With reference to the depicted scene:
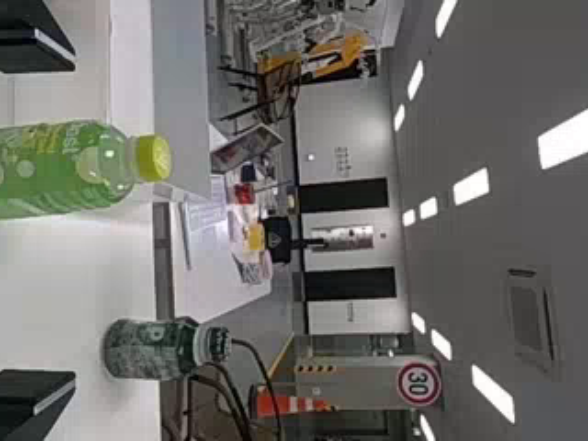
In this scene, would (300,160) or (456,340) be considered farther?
(300,160)

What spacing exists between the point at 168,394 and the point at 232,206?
73.4cm

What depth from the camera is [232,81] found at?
4425mm

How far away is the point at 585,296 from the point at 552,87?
1.554 metres

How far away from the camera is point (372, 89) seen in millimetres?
7554

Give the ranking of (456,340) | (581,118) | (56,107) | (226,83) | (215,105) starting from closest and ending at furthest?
(56,107), (581,118), (215,105), (226,83), (456,340)

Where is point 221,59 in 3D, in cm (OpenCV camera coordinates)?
(-74.8, -165.2, 403.7)

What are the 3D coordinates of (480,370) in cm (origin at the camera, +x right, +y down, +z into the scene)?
(226.7, 183.0, 499.0)

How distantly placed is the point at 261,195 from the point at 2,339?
46.10 inches

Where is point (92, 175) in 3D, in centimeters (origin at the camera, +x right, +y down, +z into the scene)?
(-12.3, -2.8, 23.7)

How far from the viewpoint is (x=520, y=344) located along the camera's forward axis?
386.6 centimetres

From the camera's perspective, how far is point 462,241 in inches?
207.90

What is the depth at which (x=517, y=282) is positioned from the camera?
152.42 inches

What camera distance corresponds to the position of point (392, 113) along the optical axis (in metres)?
7.612

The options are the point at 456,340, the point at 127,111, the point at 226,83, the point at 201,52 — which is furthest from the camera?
the point at 456,340

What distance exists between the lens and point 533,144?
3.413m

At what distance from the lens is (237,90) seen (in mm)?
4658

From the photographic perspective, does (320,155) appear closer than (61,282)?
No

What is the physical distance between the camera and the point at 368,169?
7.747 meters

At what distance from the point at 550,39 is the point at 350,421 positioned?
836.1 centimetres

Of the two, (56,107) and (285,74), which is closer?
(56,107)

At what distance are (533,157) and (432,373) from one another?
7.768 ft

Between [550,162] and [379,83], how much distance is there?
16.060 ft
